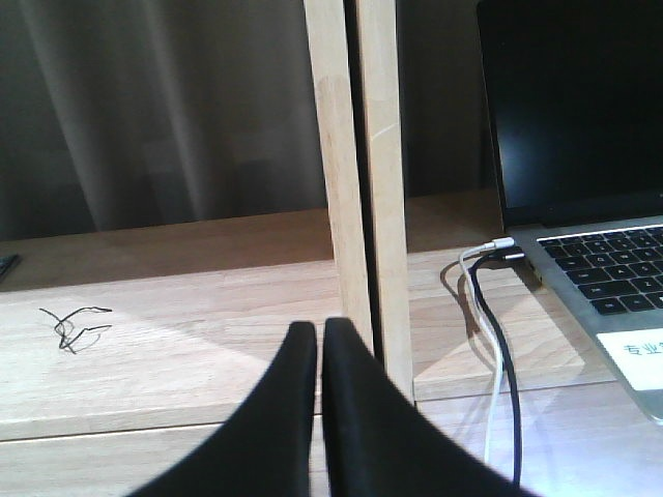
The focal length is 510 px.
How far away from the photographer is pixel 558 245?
0.444 m

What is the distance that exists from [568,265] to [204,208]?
0.449 metres

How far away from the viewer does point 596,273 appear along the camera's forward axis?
40.2 centimetres

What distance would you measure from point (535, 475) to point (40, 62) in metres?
0.649

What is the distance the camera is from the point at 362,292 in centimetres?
30.8

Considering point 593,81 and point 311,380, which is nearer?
point 311,380

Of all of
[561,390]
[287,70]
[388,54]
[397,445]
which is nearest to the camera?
[397,445]

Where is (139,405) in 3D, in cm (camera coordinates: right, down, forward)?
(-12.2, 12.1, 35.3)

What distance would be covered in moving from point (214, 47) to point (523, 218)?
0.396 m

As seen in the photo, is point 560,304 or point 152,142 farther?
point 152,142

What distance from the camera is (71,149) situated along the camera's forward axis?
2.115ft

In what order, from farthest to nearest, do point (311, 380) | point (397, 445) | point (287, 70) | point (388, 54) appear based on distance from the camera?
1. point (287, 70)
2. point (388, 54)
3. point (311, 380)
4. point (397, 445)

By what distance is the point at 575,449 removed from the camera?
372 mm

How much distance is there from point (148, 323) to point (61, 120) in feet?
1.087

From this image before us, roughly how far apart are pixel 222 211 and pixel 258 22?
24.3 centimetres

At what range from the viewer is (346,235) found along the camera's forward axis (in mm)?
290

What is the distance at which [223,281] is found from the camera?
1.594 feet

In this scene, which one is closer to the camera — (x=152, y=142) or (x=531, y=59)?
(x=531, y=59)

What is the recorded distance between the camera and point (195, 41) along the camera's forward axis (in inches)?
23.81

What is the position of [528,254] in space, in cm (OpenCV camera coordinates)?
(17.7, 2.2, 43.8)

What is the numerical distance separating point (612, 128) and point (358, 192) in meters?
0.325

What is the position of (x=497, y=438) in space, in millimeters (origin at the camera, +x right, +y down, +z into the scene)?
(122, 144, 356)

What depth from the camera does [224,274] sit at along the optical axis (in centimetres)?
49.6
